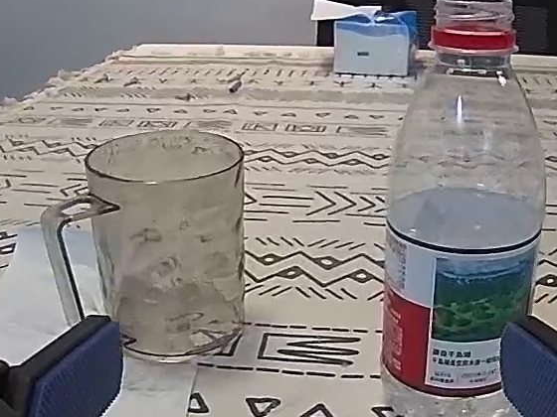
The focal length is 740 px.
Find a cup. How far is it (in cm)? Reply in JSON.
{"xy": [163, 194], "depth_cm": 31.3}
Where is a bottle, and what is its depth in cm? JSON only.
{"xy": [467, 190], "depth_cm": 25.8}
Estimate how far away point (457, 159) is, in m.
0.259
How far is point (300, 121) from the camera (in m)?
0.744
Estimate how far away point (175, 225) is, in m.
0.319
